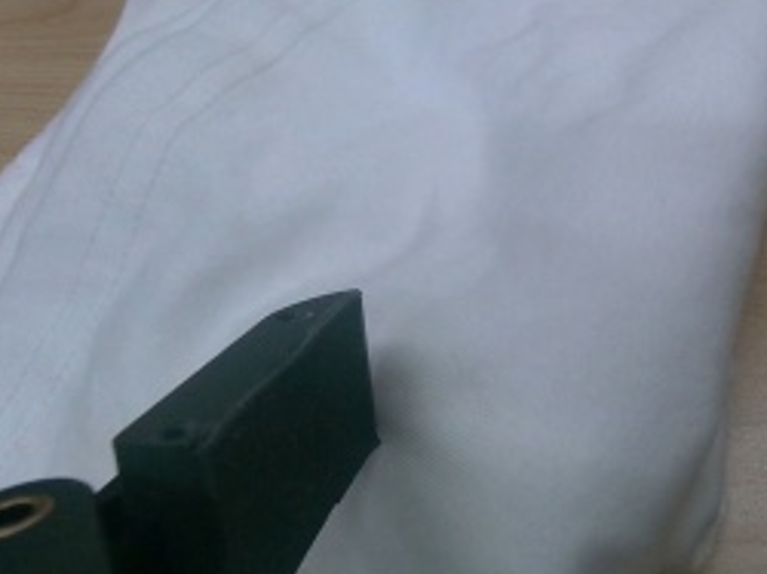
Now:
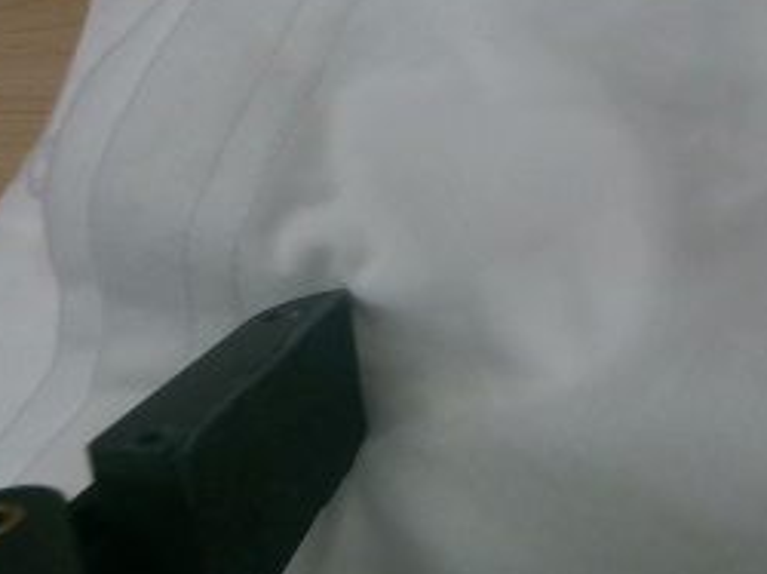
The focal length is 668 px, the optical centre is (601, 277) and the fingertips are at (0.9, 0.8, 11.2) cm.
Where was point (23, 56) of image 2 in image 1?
[29, 56]
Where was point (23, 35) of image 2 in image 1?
[31, 41]
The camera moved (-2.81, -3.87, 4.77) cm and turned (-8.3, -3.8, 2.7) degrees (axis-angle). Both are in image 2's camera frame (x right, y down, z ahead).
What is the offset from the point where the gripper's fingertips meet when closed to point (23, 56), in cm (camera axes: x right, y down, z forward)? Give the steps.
Same point in image 1: (29, 56)
Lens distortion: small
Without the rotation = (29, 56) rotated by (8.3, 3.8, -2.7) degrees = (61, -15)
Disparity in y = -15 - 56 = -71 px
Pixels from centre = -15 - 277 = -292 px
Depth = (focal length · move down - pixels from centre · move ahead) / disparity = (668 · (-3.87) - (-292) · 4.77) / (-71) = (-2585.16 - (-1392.84)) / (-71) = -1192.32 / (-71) = 16.8 cm
Right of the camera ≈ -14.7 cm
Down from the camera ≈ -5.7 cm
From the fingertips = (right, down, depth) - fingertips = (-14.7, -5.7, 16.8) - (0.9, 0.8, 11.2) = (-15.6, -6.5, 5.6) cm
Is that point where the fingertips would close? no
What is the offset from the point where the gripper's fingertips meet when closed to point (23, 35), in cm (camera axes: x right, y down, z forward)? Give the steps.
Same point in image 1: (31, 41)
Lens distortion: small
Without the rotation = (31, 41) rotated by (8.3, 3.8, -2.7) degrees = (60, -31)
Disparity in y = -31 - 35 = -66 px
Pixels from centre = -31 - 277 = -308 px
Depth = (focal length · move down - pixels from centre · move ahead) / disparity = (668 · (-3.87) - (-308) · 4.77) / (-66) = (-2585.16 - (-1469.16)) / (-66) = -1116 / (-66) = 16.9 cm
Right of the camera ≈ -14.8 cm
Down from the camera ≈ -6.2 cm
From the fingertips = (right, down, depth) - fingertips = (-14.8, -6.2, 16.9) - (0.9, 0.8, 11.2) = (-15.7, -7.0, 5.7) cm
Is that point where the fingertips would close? no
